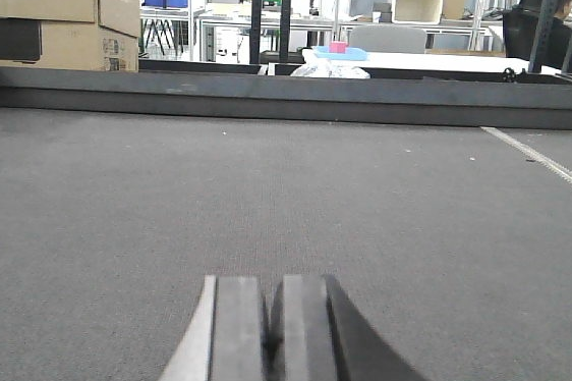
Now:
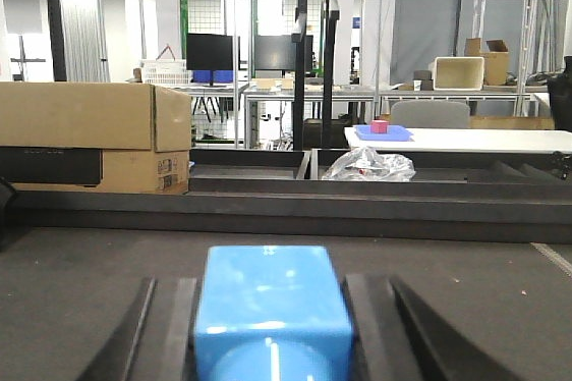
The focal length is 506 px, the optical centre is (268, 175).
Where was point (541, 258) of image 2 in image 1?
[490, 136]
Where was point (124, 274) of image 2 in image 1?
[67, 141]
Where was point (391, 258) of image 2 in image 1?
[345, 135]
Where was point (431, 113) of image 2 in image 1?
[389, 40]
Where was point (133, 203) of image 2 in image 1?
[77, 80]
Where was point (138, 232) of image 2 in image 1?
[83, 112]
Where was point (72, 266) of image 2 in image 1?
[10, 135]
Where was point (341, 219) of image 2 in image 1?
[296, 101]
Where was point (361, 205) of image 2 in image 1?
[317, 86]
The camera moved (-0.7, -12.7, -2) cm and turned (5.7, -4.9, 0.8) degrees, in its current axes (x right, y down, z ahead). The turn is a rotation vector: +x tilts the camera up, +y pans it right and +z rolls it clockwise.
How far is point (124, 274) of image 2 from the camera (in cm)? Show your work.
Same point in image 1: (67, 141)
Lens distortion: small
Corrected for the turn = (67, 141) rotated by (-5.7, 4.9, -0.8) degrees = (116, 194)
Shift in y = 194 - 274 = -80 px
Pixels from centre = 194 - 175 = 19 px
Depth = (focal length * move down - pixels from centre * move ahead) / shift = (506 * (-12.7) - 19 * (-2)) / (-80) = (-6426.2 - (-38)) / (-80) = -6388.2 / (-80) = 79.9 cm
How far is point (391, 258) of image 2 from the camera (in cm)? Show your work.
Same point in image 1: (345, 135)
Lens distortion: small
Corrected for the turn = (345, 135) rotated by (-5.7, 4.9, -0.8) degrees = (389, 184)
Shift in y = 184 - 258 = -74 px
Pixels from centre = 184 - 175 = 9 px
Depth = (focal length * move down - pixels from centre * move ahead) / shift = (506 * (-12.7) - 9 * (-2)) / (-74) = (-6426.2 - (-18)) / (-74) = -6408.2 / (-74) = 86.6 cm
